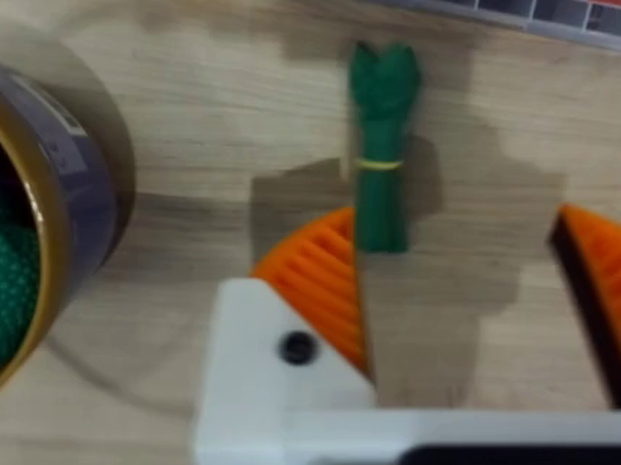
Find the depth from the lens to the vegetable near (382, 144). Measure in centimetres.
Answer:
That's 22.8 cm.
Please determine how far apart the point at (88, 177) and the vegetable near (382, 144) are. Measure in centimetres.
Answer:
Best guess: 11.8 cm.
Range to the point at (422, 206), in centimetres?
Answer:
Approximately 24.9 cm.
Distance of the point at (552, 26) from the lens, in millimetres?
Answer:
Maybe 213 mm.
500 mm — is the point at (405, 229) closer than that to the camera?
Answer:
Yep
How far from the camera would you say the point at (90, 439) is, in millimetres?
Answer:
The depth is 267 mm.
